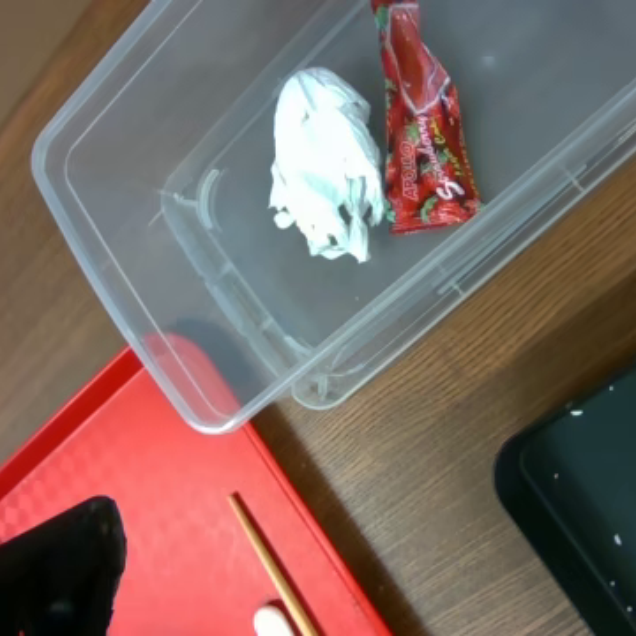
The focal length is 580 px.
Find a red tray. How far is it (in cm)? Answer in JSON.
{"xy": [117, 449], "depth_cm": 39.5}
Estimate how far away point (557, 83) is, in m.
0.309
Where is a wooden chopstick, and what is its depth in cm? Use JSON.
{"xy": [283, 585], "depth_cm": 35.3}
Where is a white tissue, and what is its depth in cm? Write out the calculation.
Location: (325, 161)
Edge pixels: (327, 71), (327, 257)
Size in pixels = 257 - 71 = 186 px
Actual size ≈ 10.3 cm
Distance from the camera = focal length × actual size / size in pixels = 580 × 10.3 / 186 = 32.1 cm
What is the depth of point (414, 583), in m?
0.334
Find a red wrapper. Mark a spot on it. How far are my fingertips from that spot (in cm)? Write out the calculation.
Where the fingertips would meet: at (396, 526), depth ≈ 9.5 cm
Red wrapper: at (431, 188), depth ≈ 31.1 cm
Ahead = object depth - fingertip depth = 31.1 - 9.5 = 21.6 cm
Right of the fingertips ≈ 1.9 cm
Down from the fingertips ≈ -10.4 cm
Distance = √(ahead² + right² + down²) = √(21.6² + 1.9² + (-10.4)²) = 24.0 cm
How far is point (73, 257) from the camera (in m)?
0.413
